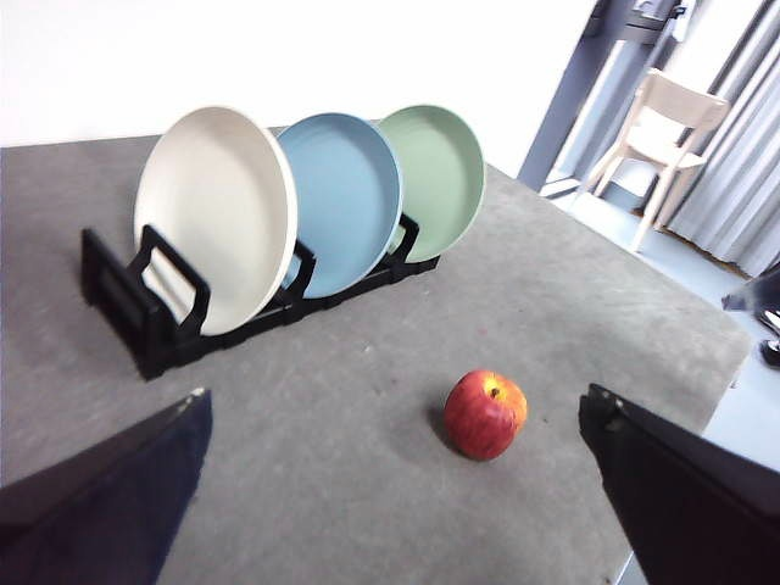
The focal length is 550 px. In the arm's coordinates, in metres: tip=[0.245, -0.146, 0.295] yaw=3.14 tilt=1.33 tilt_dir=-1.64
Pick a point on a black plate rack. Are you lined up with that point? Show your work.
Black plate rack: pixel (134, 319)
Spot straight below the gripper: below the image
Error right in the image ≈ -0.163 m
Error up in the image ≈ 0.277 m
Image right, in the arm's axes = (cos(yaw), sin(yaw)) = (cos(3.14), sin(3.14)) = (-1.000, 0.002)
Image up, in the arm's axes = (-sin(yaw), cos(yaw)) = (-0.002, -1.000)
Move = error right × image right + error up × image up = -0.163 × (-1.000, 0.002) + 0.277 × (-0.002, -1.000) = (0.162, -0.277) m
New position = tip + move = (0.245, -0.146) + (0.162, -0.277) = (0.407, -0.423) m
Length of the move = √(0.162² + (-0.277)²) = 0.321 m
Lined up (within 0.02 m)? 0.321 ≥ 0.02, so no
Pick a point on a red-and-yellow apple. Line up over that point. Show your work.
Red-and-yellow apple: pixel (485, 413)
Spot straight below the gripper: below the image
Error right in the image ≈ 0.141 m
Error up in the image ≈ 0.238 m
Image right, in the arm's axes = (cos(yaw), sin(yaw)) = (cos(3.14), sin(3.14)) = (-1.000, 0.002)
Image up, in the arm's axes = (-sin(yaw), cos(yaw)) = (-0.002, -1.000)
Move = error right × image right + error up × image up = 0.141 × (-1.000, 0.002) + 0.238 × (-0.002, -1.000) = (-0.141, -0.238) m
New position = tip + move = (0.245, -0.146) + (-0.141, -0.238) = (0.104, -0.384) m
Length of the move = √((-0.141)² + (-0.238)²) = 0.277 m
Lined up already (within 0.02 m)? 0.277 ≥ 0.02, so no
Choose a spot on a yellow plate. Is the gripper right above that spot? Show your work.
Yellow plate: pixel (216, 213)
Spot straight below the gripper: below the image
Error right in the image ≈ -0.130 m
Error up in the image ≈ 0.386 m
Image right, in the arm's axes = (cos(yaw), sin(yaw)) = (cos(3.14), sin(3.14)) = (-1.000, 0.002)
Image up, in the arm's axes = (-sin(yaw), cos(yaw)) = (-0.002, -1.000)
Move = error right × image right + error up × image up = -0.130 × (-1.000, 0.002) + 0.386 × (-0.002, -1.000) = (0.129, -0.386) m
New position = tip + move = (0.245, -0.146) + (0.129, -0.386) = (0.374, -0.532) m
Length of the move = √(0.129² + (-0.386)²) = 0.407 m
Lined up (within 0.02 m)? 0.407 ≥ 0.02, so no
